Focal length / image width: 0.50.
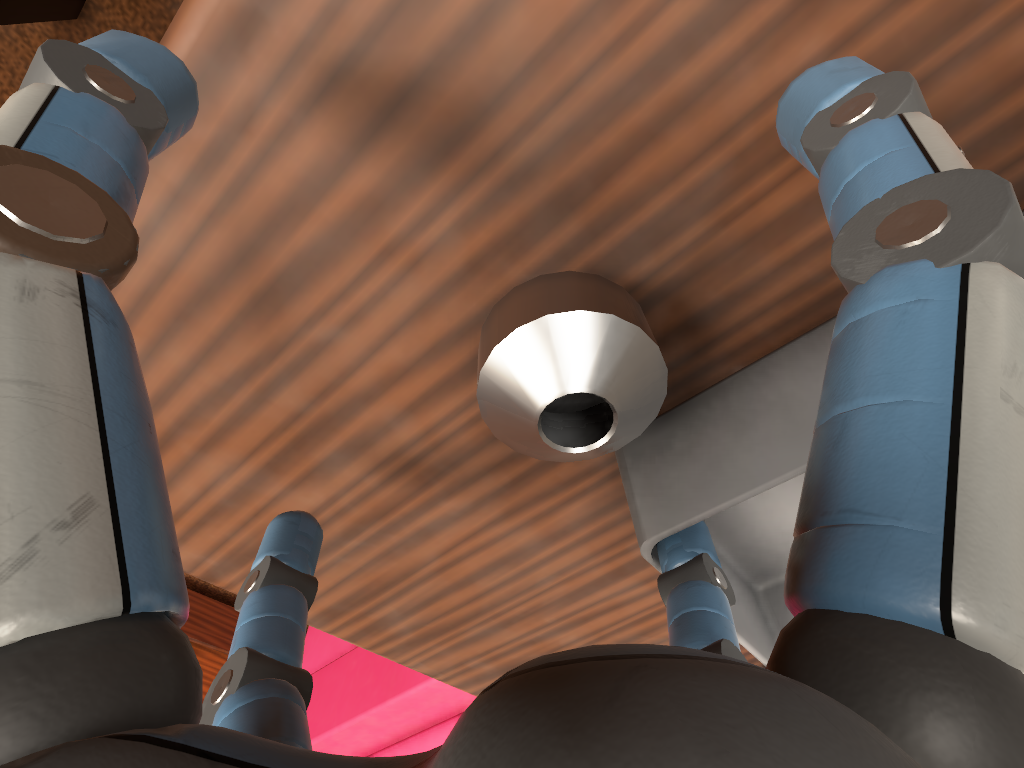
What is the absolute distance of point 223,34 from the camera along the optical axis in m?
0.151

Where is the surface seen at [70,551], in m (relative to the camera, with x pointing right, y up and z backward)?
(-0.041, -0.015, -0.049)

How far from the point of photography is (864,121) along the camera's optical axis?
0.097m

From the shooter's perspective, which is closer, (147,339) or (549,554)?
(147,339)

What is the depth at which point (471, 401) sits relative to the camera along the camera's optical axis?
23.4 centimetres

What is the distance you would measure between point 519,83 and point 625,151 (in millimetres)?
40

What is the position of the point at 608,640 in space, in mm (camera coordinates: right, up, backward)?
(66, -175, -362)

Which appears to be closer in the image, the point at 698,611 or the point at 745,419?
the point at 698,611

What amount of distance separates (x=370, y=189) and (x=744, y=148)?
0.407 feet

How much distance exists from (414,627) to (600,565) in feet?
0.430

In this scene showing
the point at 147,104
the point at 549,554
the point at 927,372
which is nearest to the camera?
the point at 927,372

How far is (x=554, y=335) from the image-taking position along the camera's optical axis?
17.4cm

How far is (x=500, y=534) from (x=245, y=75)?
23.0cm

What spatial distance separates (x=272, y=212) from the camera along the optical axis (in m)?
0.182

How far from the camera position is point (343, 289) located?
20.0 centimetres

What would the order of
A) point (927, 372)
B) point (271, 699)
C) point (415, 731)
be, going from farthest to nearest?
point (415, 731) → point (271, 699) → point (927, 372)

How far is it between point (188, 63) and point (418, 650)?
0.346 meters

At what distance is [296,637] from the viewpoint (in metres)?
0.165

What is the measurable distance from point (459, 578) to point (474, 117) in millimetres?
248

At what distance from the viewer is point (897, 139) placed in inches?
3.47

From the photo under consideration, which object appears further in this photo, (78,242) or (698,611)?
(698,611)

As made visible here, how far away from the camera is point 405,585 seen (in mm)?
316

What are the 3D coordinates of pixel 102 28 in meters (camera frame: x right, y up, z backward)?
(-0.595, 0.516, -0.772)
